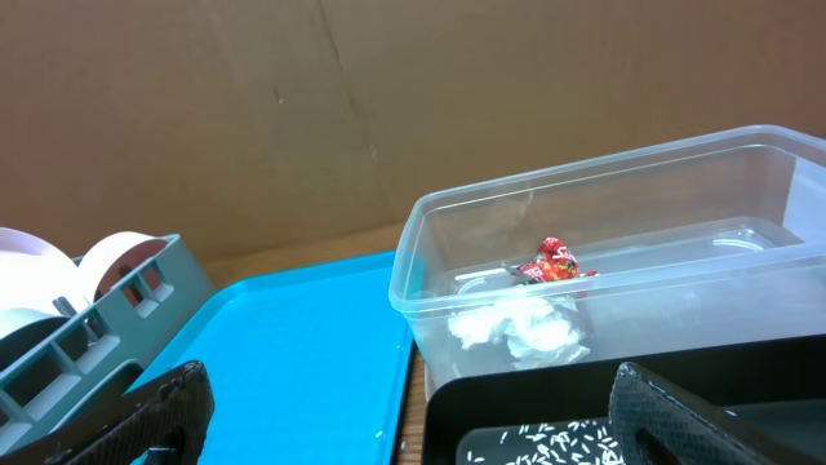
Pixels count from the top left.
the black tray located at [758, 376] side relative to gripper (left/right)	Right.
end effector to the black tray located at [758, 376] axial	118 mm.
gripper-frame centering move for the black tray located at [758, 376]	Right 206 mm; down 110 mm.
